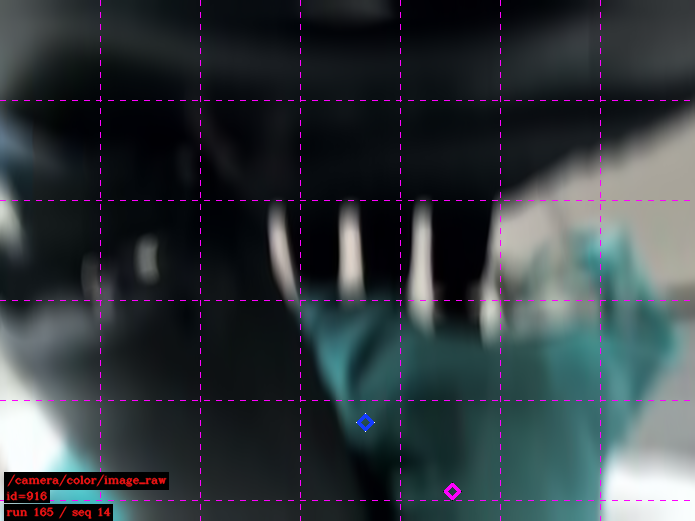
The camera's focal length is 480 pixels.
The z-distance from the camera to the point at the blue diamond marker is 4 inches.
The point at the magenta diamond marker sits 3 inches from the camera.
